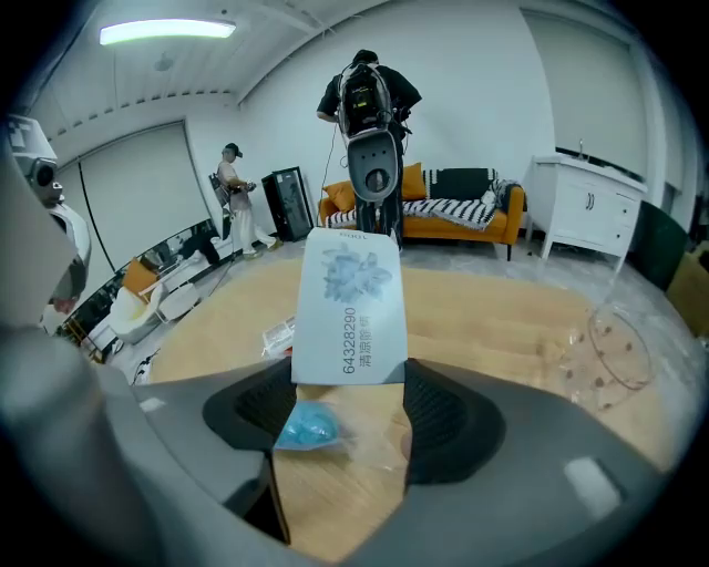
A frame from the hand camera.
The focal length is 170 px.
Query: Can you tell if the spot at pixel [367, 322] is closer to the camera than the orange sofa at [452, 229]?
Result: Yes
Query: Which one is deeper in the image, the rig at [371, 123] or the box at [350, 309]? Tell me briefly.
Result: The rig, I'd say.
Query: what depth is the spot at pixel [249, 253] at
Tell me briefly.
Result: Around 2186 millimeters.
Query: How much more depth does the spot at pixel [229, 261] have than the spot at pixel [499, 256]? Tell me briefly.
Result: Looks like 1416 millimeters.
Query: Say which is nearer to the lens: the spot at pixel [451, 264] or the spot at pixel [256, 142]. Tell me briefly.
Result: Going with the spot at pixel [451, 264].
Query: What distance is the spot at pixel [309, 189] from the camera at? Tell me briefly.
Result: Roughly 2236 millimeters from the viewpoint.
